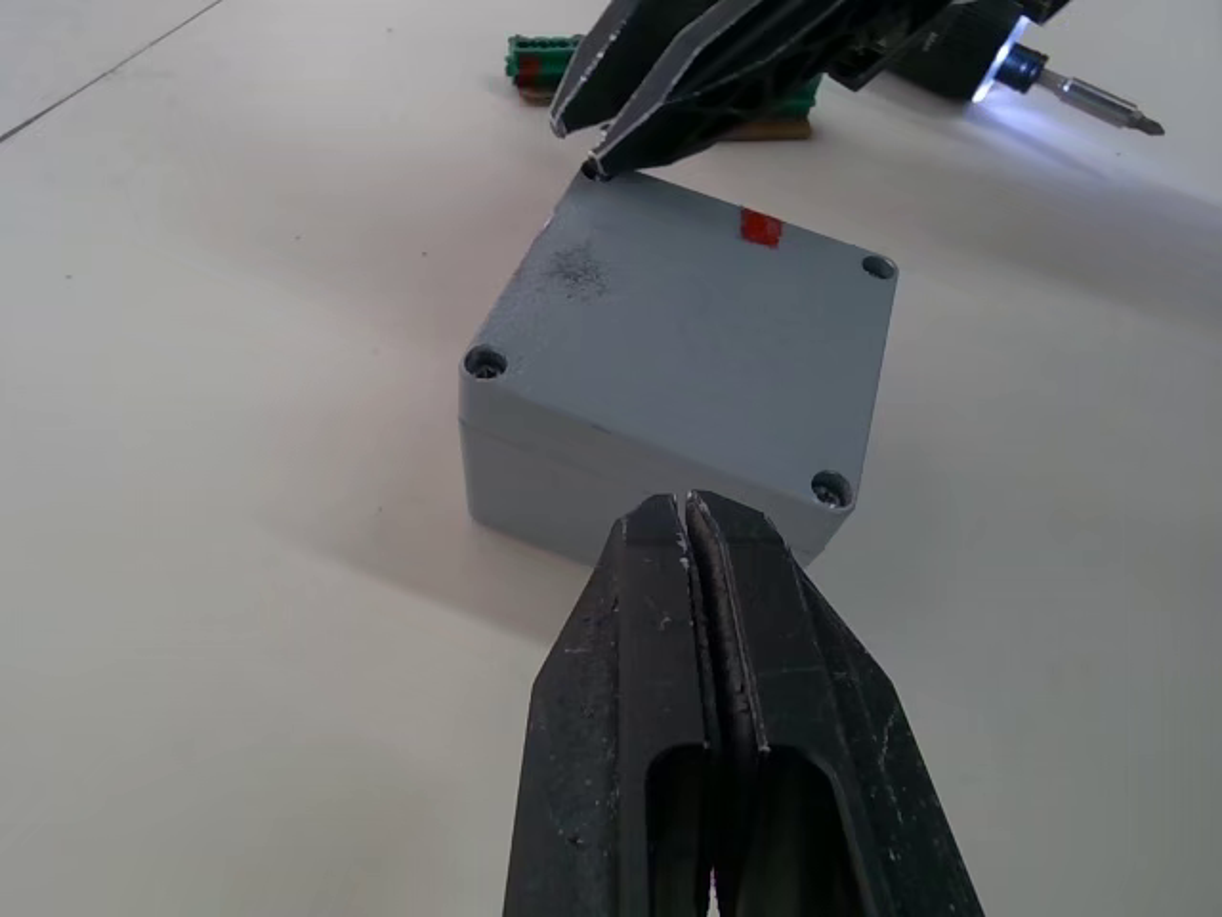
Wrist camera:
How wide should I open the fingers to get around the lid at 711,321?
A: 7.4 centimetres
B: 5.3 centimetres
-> A
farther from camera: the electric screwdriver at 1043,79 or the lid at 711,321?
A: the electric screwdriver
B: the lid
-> A
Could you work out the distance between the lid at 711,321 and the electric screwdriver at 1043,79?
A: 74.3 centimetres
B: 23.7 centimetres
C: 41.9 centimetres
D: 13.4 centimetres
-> B
